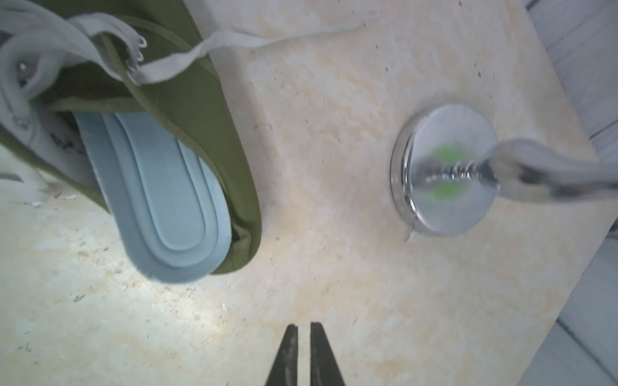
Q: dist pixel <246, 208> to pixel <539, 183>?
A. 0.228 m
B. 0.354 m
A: A.
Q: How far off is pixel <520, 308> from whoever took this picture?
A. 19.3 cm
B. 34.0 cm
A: B.
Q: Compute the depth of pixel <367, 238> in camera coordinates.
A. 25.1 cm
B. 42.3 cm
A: A.
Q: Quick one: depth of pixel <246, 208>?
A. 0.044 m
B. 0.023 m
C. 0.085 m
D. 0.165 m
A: D.
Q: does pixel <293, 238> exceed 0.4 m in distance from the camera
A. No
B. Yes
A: A.
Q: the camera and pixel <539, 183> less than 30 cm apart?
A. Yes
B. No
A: A.
